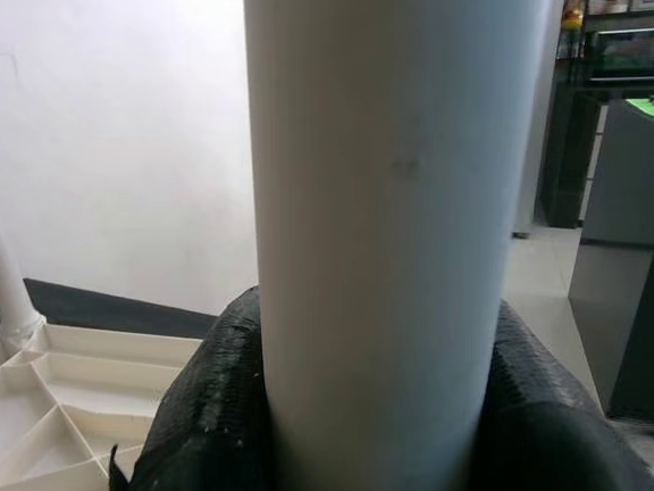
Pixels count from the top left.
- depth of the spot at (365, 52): 5.3 cm
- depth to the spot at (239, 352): 6.8 cm
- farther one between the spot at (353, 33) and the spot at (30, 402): The spot at (30, 402)
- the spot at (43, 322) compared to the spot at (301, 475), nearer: The spot at (301, 475)
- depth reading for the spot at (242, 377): 6.5 cm
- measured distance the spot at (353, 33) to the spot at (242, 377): 4.7 cm
